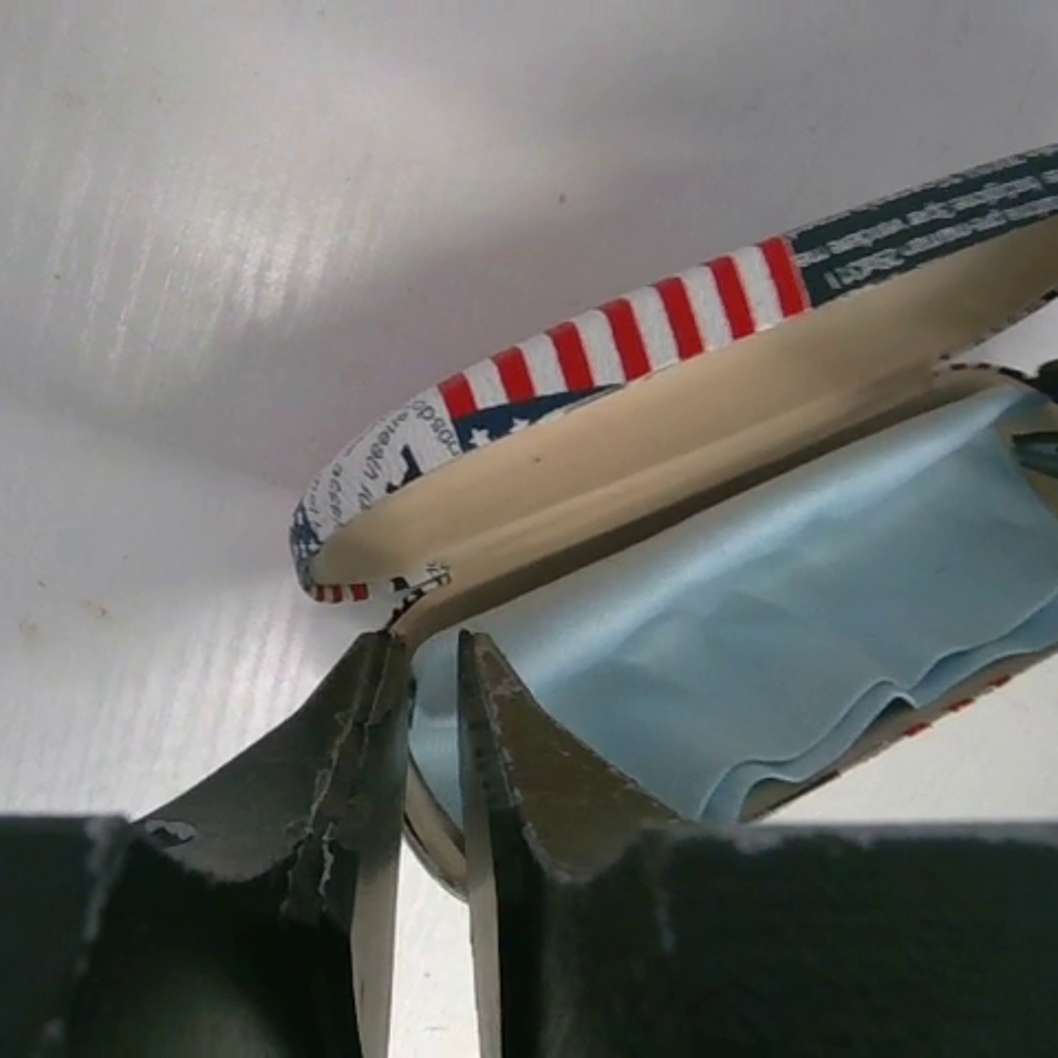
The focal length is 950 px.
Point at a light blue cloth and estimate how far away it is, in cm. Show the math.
Position in the image: (717, 651)
Edge pixels: (748, 492), (861, 734)
Apparent span = √((861 − 748)² + (734 − 492)²) = 267 px
Actual span ≈ 4.7 cm
Depth = focal length × actual span ÷ apparent span = 950 × 4.7 ÷ 267 = 16.7 cm
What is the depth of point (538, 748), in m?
0.10
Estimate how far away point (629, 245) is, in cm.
16.9
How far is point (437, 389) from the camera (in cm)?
11.7
